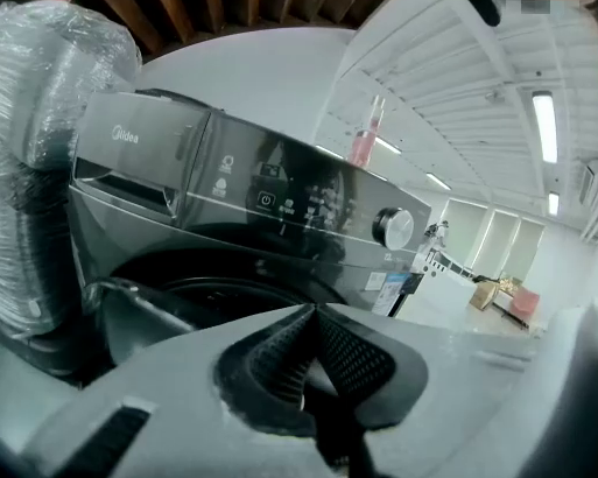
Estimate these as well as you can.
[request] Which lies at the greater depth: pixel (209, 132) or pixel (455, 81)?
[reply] Pixel (455, 81)
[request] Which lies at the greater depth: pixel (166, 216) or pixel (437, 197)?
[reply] Pixel (437, 197)
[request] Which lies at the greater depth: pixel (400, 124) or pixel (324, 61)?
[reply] Pixel (400, 124)
